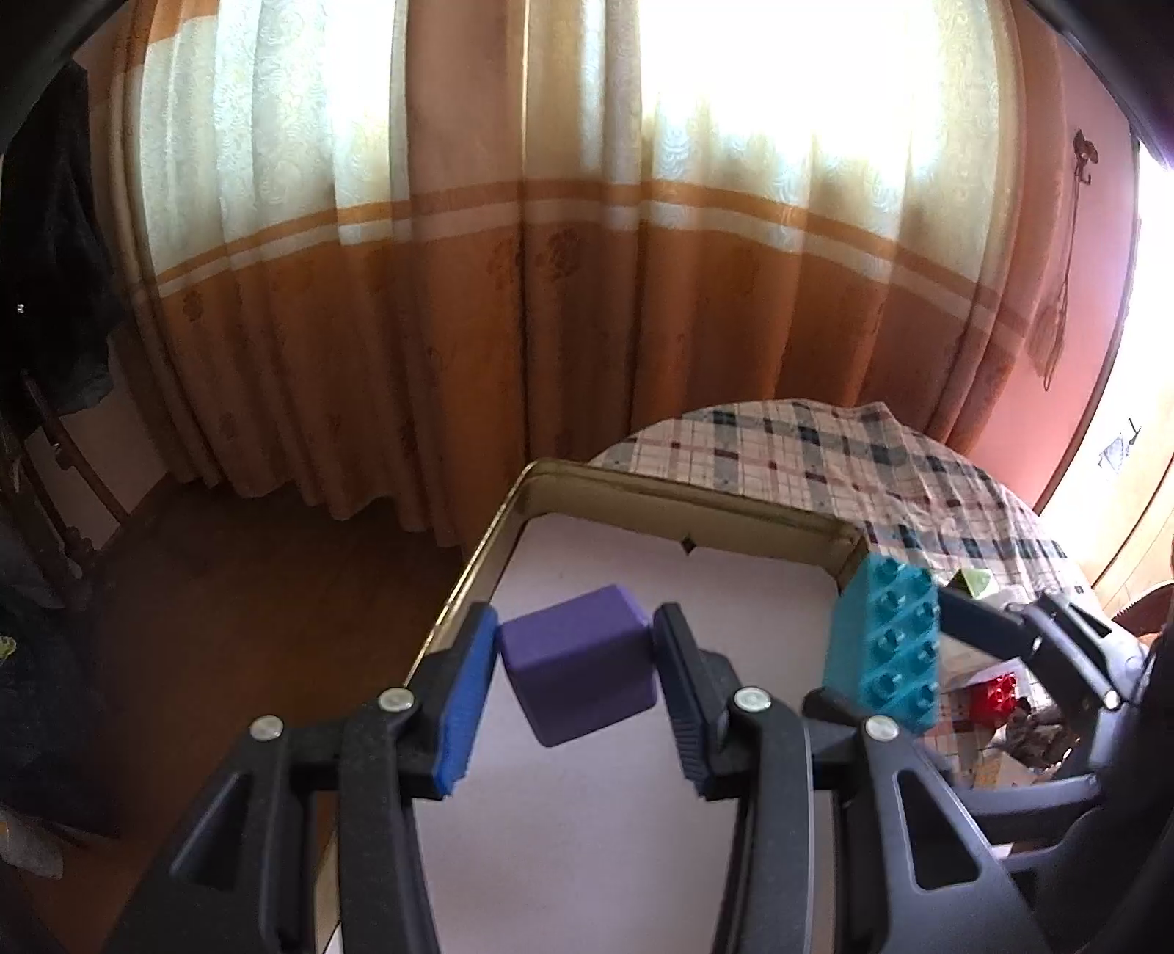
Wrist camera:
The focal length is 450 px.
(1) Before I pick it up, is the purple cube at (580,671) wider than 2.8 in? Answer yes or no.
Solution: no
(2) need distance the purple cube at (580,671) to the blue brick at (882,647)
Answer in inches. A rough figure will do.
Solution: 4 in
